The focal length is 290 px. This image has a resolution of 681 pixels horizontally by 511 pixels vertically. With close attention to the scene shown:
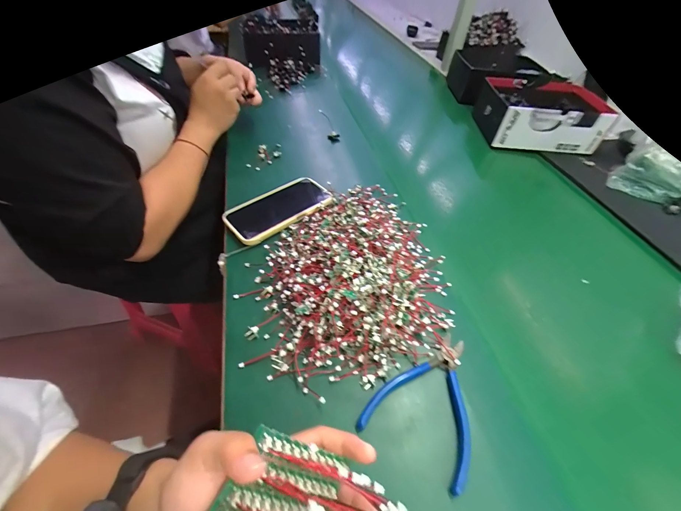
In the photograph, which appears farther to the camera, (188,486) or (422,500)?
(422,500)

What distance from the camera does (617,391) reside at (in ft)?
2.298

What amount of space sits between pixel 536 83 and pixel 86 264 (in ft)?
3.965

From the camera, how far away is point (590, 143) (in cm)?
68.5

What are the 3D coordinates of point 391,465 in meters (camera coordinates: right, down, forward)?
(0.049, 0.201, 0.280)

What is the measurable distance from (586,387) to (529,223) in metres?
0.424

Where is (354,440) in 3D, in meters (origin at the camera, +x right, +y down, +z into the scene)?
(0.010, 0.135, 0.215)

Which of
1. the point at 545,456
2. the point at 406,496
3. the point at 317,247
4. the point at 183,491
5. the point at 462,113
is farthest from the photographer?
the point at 462,113

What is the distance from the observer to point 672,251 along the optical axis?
59.8 cm

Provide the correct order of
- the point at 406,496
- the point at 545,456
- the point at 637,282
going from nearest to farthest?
the point at 406,496, the point at 637,282, the point at 545,456

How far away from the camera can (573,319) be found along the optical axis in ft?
2.358

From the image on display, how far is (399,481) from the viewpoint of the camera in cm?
28.1

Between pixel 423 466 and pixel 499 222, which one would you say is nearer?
pixel 423 466

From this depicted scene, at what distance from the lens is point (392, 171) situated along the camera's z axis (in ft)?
4.409

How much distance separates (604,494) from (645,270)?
511 millimetres

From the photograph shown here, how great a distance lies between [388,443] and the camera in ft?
0.916

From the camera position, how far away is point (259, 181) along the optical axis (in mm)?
821

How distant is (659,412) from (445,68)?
1163mm

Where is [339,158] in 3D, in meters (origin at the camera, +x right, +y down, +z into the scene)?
(-0.006, -0.385, 1.172)

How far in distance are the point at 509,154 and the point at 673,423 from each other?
704 millimetres

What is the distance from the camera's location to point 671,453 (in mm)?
649

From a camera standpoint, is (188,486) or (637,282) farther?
(637,282)

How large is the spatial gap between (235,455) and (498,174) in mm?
782
